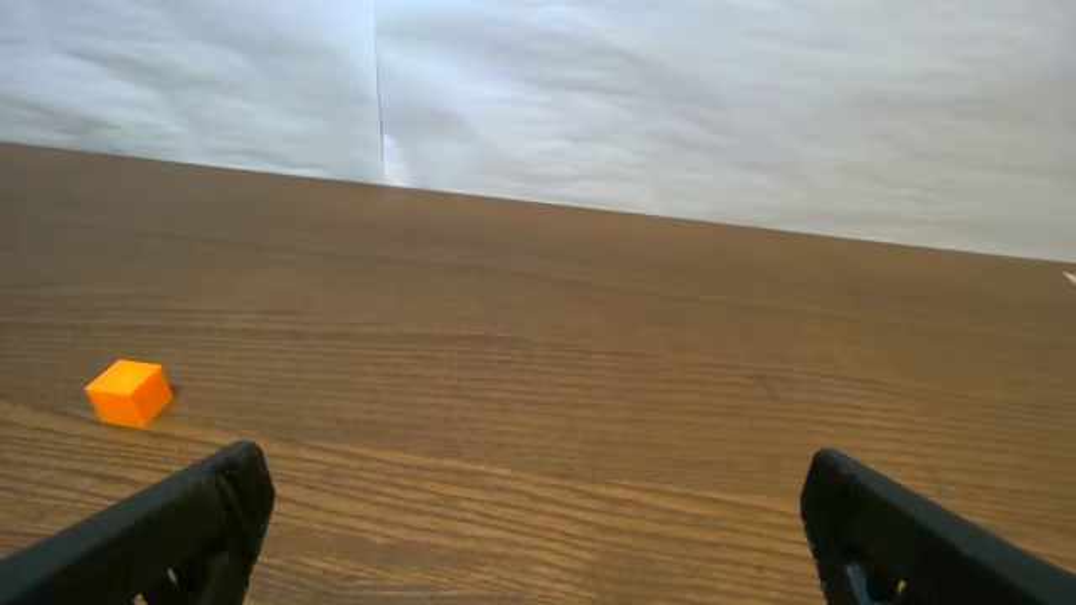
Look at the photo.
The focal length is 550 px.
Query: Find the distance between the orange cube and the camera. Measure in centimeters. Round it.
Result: 30cm
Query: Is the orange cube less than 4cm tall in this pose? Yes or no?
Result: yes
